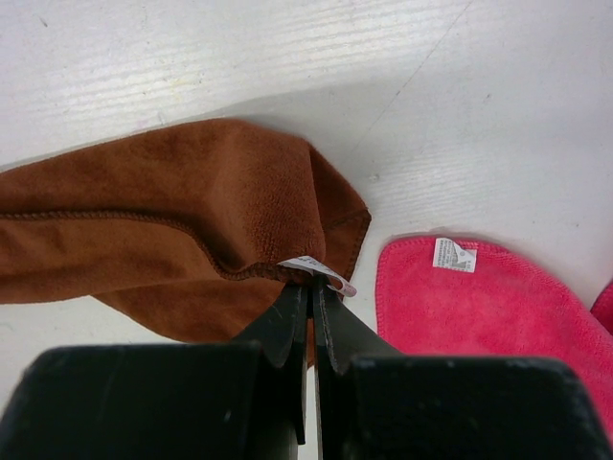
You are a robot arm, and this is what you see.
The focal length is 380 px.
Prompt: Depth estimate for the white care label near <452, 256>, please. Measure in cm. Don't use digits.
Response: twenty-three centimetres

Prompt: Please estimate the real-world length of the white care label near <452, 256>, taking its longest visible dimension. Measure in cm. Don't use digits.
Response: two centimetres

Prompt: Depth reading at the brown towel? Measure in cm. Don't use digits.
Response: twenty-three centimetres

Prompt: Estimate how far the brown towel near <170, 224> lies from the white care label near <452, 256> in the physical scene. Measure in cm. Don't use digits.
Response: seventeen centimetres

